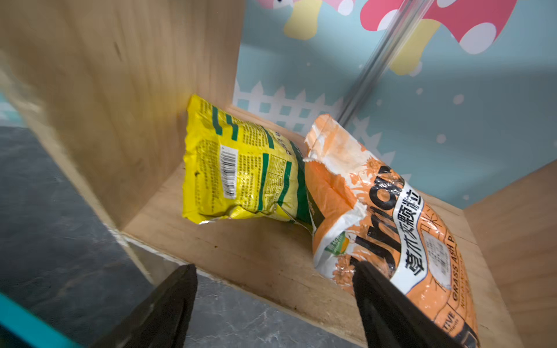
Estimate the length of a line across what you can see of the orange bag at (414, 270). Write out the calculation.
Actual span ≈ 15.1 cm
Edge pixels: (305, 178), (476, 323)
Apparent span = sqrt((476 - 305)^2 + (323 - 178)^2) = 224 px
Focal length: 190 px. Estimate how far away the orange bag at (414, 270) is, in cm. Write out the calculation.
Depth = focal length * actual span / apparent span = 190 * 15.1 / 224 = 12.8 cm
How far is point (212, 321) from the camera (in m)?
0.303
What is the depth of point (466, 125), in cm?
32.7
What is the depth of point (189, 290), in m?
0.091
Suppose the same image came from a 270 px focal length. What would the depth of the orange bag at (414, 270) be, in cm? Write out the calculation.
Depth = focal length * actual span / apparent span = 270 * 15.1 / 224 = 18.2 cm
